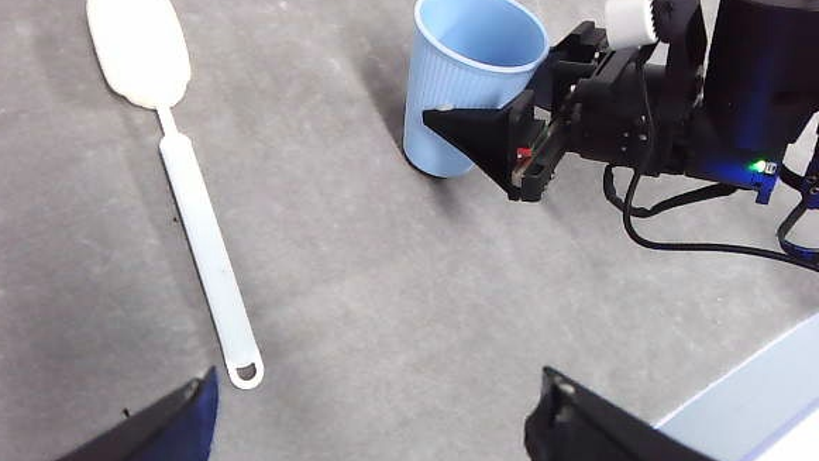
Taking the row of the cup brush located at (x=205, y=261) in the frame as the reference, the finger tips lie below it.
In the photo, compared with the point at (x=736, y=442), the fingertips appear higher.
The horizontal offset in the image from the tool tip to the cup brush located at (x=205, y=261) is 4 inches to the left.
